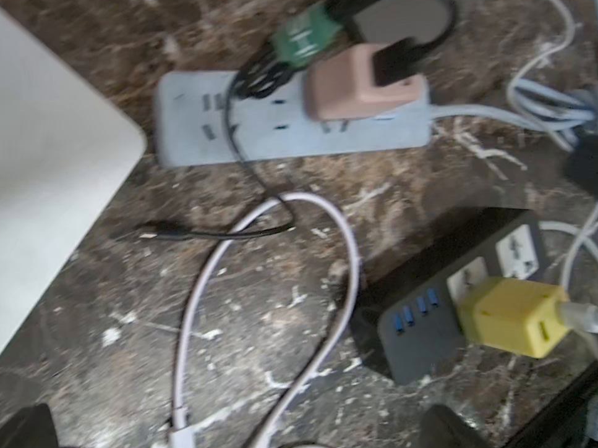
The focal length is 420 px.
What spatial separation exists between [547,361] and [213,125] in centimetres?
35.2

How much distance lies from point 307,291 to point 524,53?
26.7 cm

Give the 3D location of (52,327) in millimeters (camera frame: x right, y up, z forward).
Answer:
(-123, -49, 193)

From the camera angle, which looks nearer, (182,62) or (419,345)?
(182,62)

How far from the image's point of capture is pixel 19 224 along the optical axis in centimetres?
17.1

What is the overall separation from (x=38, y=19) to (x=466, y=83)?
297 millimetres

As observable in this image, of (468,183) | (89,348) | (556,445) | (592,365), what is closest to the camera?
(89,348)

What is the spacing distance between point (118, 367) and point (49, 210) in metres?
0.086

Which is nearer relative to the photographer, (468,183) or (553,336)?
(553,336)

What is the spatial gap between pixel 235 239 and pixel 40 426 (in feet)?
0.514

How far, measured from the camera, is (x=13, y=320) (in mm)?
173

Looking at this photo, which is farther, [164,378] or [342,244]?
[342,244]

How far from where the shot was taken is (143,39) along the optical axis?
208 mm

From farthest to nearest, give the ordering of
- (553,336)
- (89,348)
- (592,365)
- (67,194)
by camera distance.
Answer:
(592,365)
(553,336)
(89,348)
(67,194)

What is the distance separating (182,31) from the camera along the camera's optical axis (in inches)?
8.65

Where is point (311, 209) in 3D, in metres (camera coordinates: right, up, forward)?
(0.006, 0.009, 0.270)

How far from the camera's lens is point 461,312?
29.2 centimetres

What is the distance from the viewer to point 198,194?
23.0cm

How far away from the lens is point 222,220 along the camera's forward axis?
9.37 inches

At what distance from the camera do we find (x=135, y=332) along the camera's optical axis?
0.705ft

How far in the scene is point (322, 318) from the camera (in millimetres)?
278

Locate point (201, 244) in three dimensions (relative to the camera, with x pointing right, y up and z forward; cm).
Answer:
(-5.7, -1.1, 23.2)

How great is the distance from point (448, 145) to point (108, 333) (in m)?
0.264
